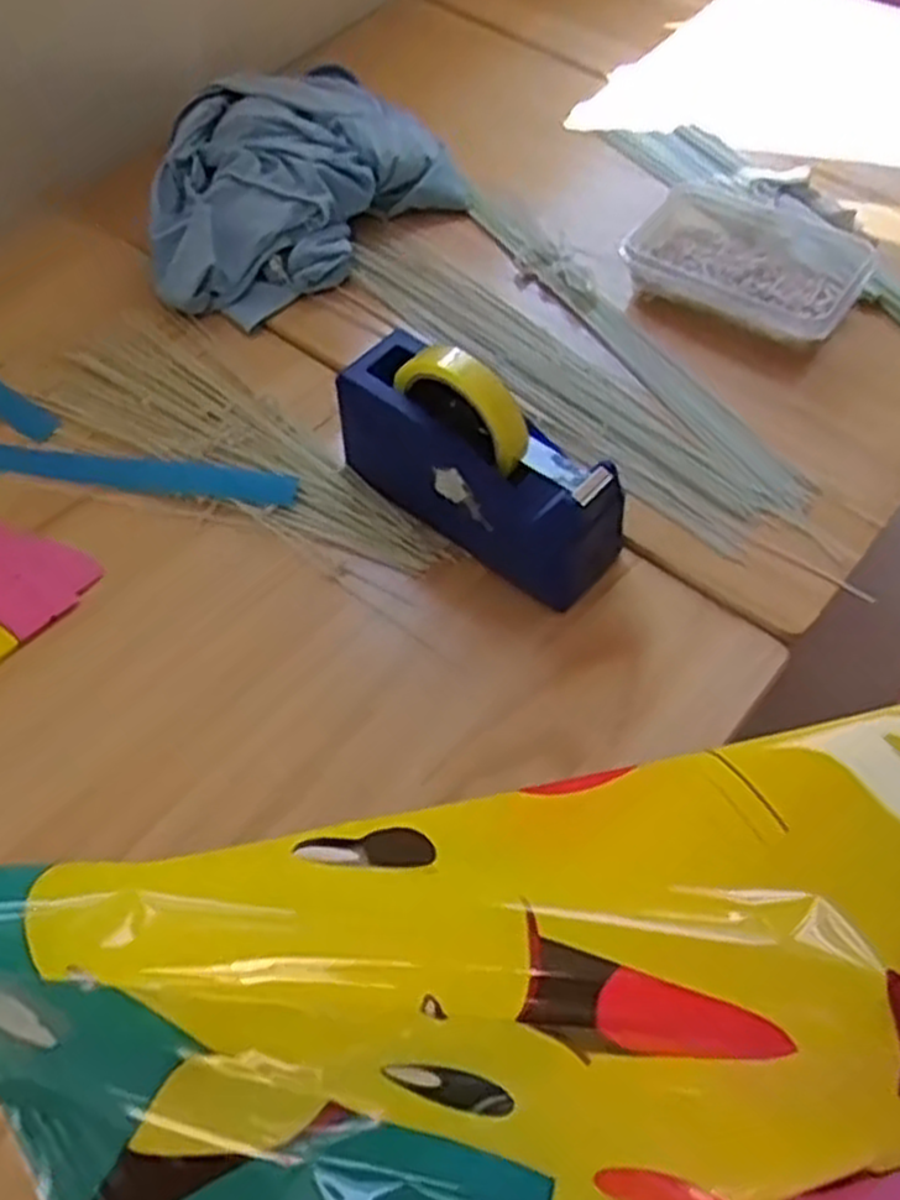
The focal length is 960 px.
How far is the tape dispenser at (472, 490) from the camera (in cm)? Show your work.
Endpoints: (338, 375), (615, 560)
Actual size: about 21.9 cm
Apparent size = sqrt((615 - 338)^2 + (560 - 375)^2) = 333 px
Distance = focal length * actual size / apparent size = 960 * 21.9 / 333 = 63.1 cm
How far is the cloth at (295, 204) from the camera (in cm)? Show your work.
Endpoints: (155, 293), (432, 132)
Actual size: about 28.7 cm
Apparent size = sqrt((432 - 155)^2 + (293 - 132)^2) = 320 px
Distance = focal length * actual size / apparent size = 960 * 28.7 / 320 = 86.1 cm
